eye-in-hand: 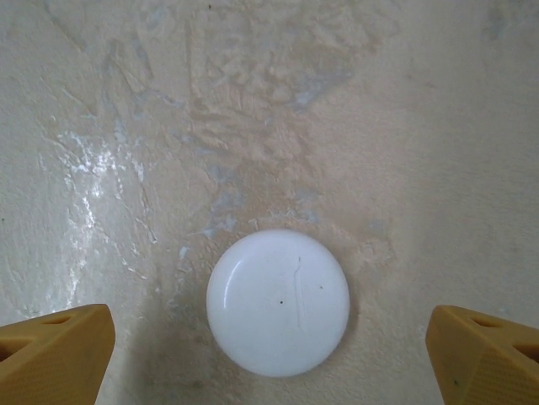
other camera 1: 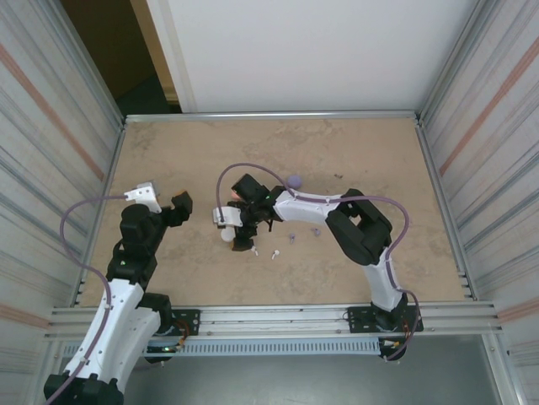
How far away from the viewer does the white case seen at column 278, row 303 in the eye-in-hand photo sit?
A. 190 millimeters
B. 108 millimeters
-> B.
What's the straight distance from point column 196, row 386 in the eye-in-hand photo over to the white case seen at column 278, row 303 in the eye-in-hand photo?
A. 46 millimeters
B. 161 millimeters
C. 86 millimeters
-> A.
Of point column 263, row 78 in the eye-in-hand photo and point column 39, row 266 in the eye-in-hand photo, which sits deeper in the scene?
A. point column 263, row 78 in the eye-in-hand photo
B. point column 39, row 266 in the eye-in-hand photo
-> A.
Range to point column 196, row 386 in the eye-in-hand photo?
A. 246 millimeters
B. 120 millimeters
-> B.
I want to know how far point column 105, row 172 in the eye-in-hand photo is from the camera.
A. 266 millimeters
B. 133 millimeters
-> B.
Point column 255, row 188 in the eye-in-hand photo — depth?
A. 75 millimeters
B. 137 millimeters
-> B.
